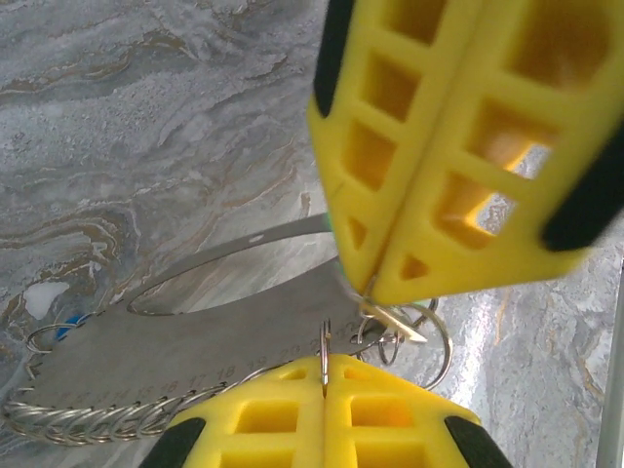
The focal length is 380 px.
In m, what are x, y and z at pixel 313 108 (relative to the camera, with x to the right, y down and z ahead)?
(-0.001, -0.023, 0.069)

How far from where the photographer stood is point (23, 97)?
250mm

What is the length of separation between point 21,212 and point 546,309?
310 mm

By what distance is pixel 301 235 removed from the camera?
0.749 ft

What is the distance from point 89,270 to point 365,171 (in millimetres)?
194

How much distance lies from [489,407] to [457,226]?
0.587ft

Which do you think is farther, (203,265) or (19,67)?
(19,67)

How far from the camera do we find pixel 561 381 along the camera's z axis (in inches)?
8.17

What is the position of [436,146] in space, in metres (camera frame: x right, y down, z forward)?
(0.017, -0.013, 0.055)

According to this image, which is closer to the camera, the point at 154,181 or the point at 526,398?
the point at 526,398

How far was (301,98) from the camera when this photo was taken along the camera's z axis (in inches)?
10.75

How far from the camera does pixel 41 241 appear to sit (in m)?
0.211

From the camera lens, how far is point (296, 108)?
0.269 m

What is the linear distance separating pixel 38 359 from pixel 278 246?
0.132m

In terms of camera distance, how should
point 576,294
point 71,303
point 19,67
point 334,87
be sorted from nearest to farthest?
point 334,87 < point 71,303 < point 576,294 < point 19,67

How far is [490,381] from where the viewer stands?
20.4cm

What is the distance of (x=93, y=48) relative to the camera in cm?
27.4
